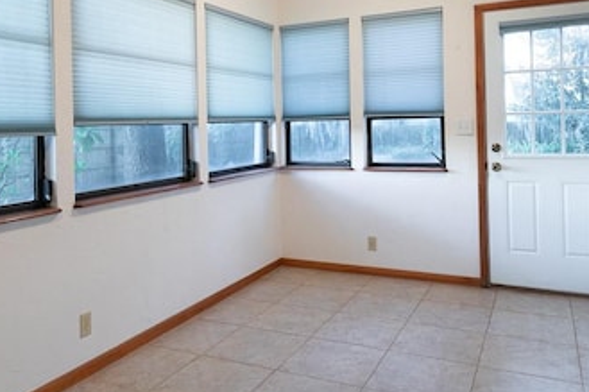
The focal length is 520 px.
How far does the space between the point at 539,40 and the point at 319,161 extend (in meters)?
1.97

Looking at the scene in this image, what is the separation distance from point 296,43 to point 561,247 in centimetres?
260

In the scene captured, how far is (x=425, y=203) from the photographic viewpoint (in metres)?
4.24

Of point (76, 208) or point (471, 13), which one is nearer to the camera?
point (76, 208)

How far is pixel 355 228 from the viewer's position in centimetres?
449

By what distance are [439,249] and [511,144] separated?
979mm

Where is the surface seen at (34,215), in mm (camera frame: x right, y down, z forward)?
(-1210, 84, 2380)

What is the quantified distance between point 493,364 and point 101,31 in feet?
9.02

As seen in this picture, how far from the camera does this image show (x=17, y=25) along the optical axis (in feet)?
7.29

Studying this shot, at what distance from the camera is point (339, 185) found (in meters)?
4.50

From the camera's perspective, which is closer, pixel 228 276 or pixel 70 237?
pixel 70 237

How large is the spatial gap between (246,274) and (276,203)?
735mm

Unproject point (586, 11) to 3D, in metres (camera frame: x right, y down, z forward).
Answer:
(2.04, -1.30, 3.62)

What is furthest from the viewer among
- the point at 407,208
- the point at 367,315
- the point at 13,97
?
the point at 407,208

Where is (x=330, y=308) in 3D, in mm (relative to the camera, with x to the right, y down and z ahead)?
(237, 754, 3756)

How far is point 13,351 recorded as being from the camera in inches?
93.8

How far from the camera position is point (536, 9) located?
3729 mm

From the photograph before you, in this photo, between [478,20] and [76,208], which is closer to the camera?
[76,208]

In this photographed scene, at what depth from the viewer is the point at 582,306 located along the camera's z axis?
3756 millimetres

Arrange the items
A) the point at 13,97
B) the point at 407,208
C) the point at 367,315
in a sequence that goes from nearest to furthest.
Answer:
the point at 13,97 < the point at 367,315 < the point at 407,208

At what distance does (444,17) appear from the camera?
3933mm

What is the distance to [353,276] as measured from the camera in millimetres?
4486

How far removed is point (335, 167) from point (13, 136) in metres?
2.74
